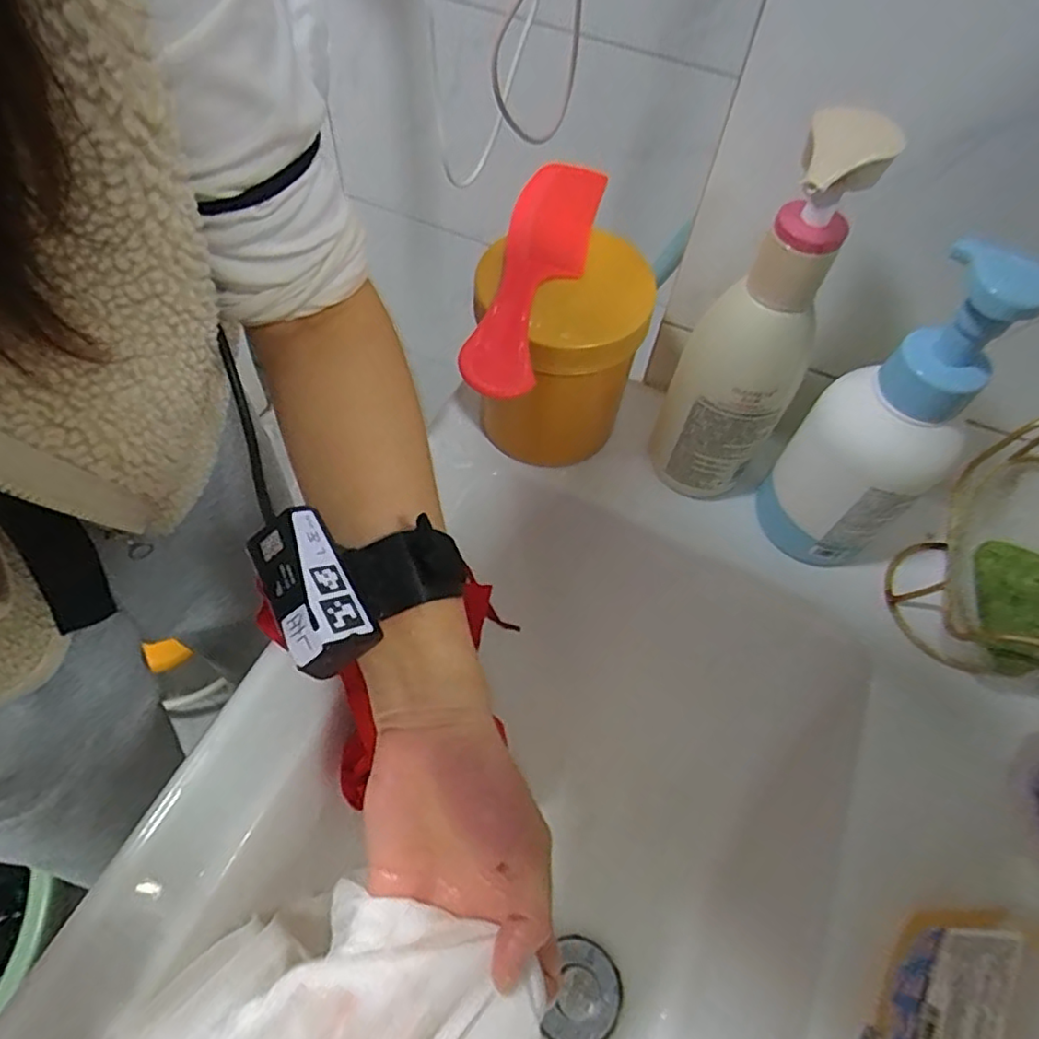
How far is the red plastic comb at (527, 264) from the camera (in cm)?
37.9
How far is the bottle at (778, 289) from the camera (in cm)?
36.6
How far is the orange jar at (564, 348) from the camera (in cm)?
42.7
